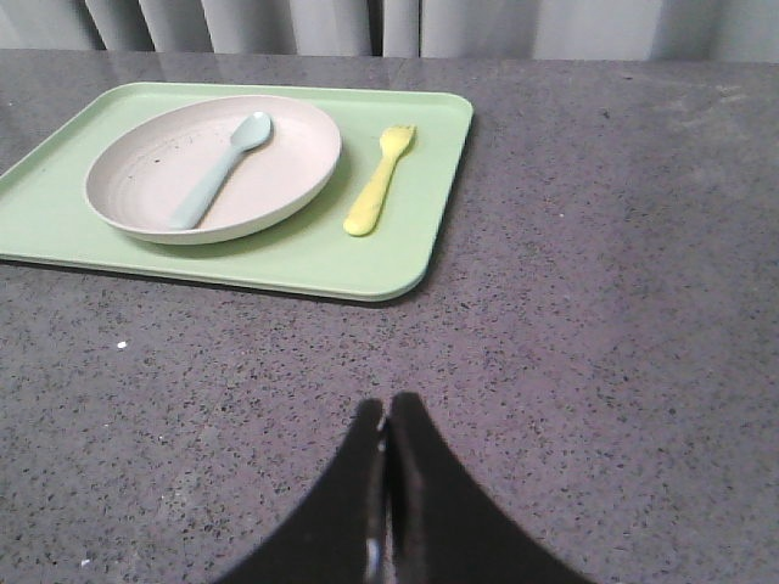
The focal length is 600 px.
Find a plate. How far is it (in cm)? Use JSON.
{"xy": [147, 170], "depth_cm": 50.5}
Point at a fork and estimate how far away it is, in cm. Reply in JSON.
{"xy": [360, 219], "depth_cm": 43.2}
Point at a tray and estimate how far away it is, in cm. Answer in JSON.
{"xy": [301, 256], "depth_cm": 41.5}
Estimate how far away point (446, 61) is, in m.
0.636
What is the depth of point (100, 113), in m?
0.603
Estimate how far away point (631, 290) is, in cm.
36.8
